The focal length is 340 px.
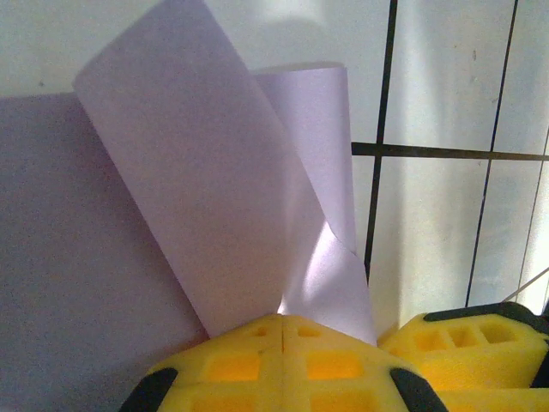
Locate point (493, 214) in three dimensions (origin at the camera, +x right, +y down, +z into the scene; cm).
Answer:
(12.5, 0.3, 19.1)

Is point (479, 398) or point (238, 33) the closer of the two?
point (238, 33)

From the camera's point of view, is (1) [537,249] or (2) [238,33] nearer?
(2) [238,33]

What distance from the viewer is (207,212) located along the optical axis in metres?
0.073

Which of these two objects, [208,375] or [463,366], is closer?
[208,375]

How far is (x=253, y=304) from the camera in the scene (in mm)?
85

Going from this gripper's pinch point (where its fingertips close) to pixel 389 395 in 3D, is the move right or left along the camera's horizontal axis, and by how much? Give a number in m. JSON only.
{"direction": "right", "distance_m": 0.018}

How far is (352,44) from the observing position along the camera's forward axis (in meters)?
0.094

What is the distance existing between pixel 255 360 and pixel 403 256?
0.278ft

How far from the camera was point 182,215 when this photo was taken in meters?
0.070

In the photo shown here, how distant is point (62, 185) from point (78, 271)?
0.016 meters

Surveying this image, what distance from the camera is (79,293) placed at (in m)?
0.061

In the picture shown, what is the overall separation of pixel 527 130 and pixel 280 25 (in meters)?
0.199

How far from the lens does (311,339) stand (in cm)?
7.6

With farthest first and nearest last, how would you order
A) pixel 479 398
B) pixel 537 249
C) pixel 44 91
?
pixel 537 249
pixel 479 398
pixel 44 91

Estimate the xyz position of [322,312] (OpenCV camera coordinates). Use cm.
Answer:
(1.5, 3.2, 10.5)

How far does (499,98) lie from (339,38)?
0.123 meters

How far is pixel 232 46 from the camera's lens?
70 millimetres

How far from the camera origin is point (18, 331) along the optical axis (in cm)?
5.6

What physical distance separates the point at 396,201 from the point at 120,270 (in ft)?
0.314

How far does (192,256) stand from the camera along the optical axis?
2.86 inches

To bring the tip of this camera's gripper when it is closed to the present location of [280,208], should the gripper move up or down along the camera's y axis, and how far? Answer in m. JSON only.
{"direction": "up", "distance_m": 0.034}

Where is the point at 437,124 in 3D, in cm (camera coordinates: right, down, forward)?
(6.5, -3.3, 13.2)

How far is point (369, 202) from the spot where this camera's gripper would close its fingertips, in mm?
51

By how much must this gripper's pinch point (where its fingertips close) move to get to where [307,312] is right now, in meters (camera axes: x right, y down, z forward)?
(0.009, -0.004, 0.006)

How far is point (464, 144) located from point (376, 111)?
0.070 metres

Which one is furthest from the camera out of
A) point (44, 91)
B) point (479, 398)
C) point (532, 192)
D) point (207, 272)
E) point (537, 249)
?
point (537, 249)
